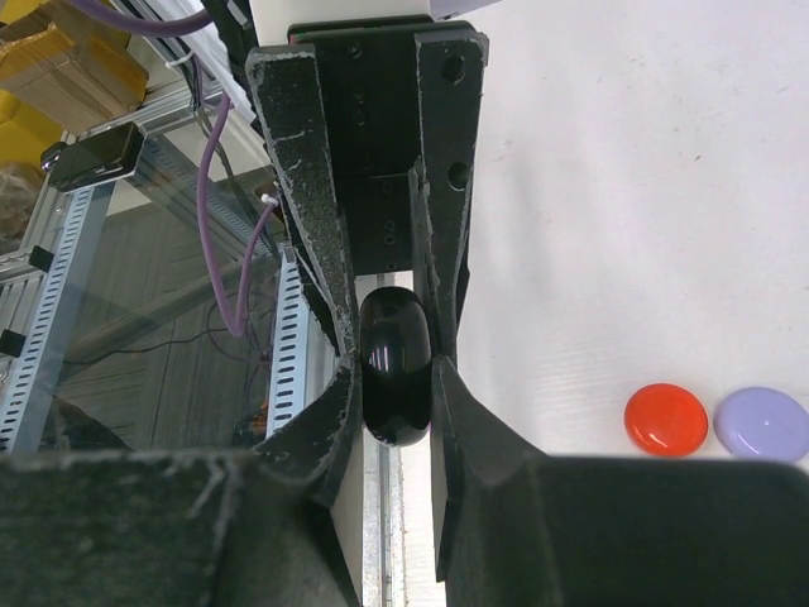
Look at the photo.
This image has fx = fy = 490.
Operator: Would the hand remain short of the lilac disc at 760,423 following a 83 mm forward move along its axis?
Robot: no
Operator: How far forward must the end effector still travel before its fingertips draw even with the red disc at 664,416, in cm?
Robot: 6.6 cm
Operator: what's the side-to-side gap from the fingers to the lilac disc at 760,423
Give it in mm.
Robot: right: 217 mm
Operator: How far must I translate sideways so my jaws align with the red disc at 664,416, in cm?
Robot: right: 16.8 cm
